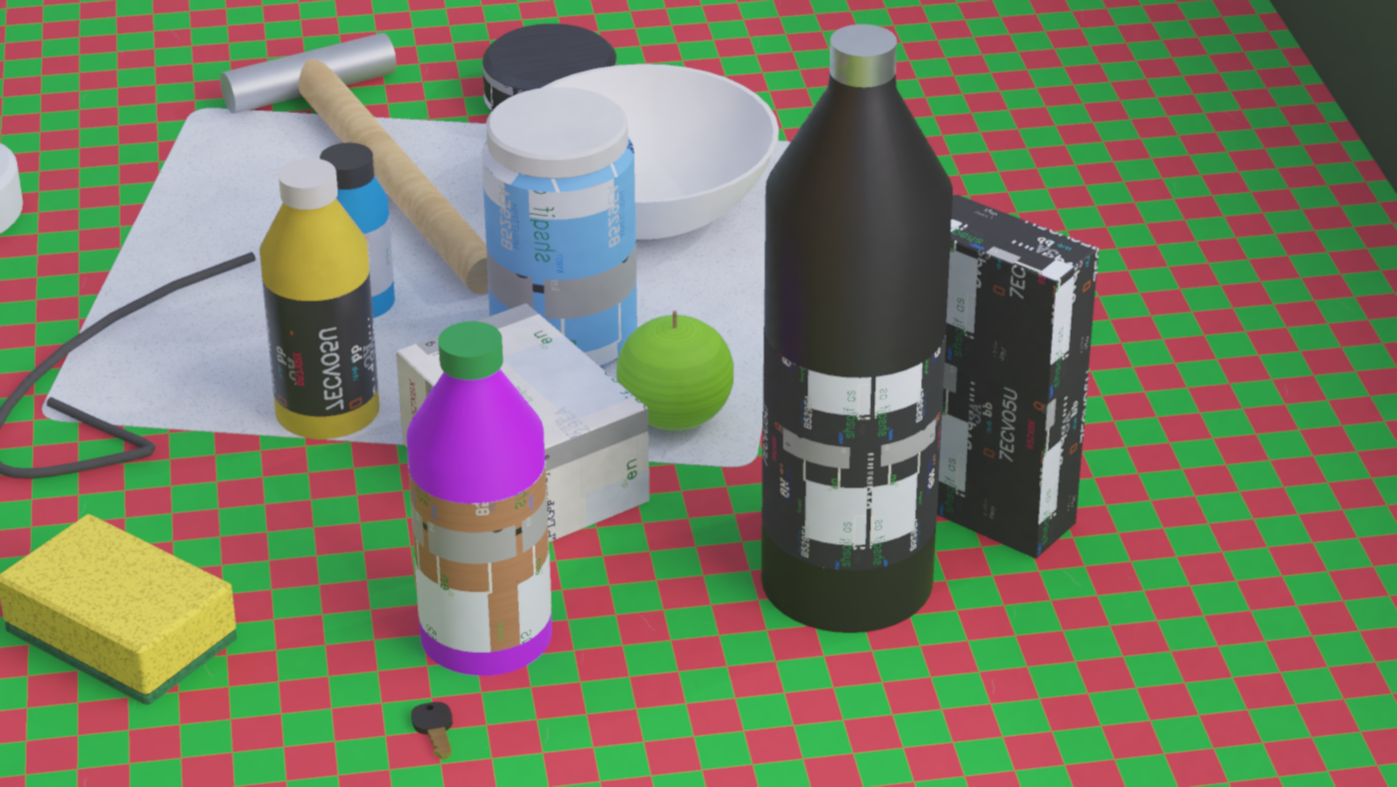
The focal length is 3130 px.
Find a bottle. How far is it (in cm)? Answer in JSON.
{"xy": [854, 351], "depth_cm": 146.5}
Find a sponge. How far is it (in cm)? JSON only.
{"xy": [118, 608], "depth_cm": 152.4}
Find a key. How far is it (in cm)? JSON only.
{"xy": [434, 725], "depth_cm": 150.1}
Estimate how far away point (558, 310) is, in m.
1.72
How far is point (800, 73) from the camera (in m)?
2.03
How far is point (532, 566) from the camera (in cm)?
151.4
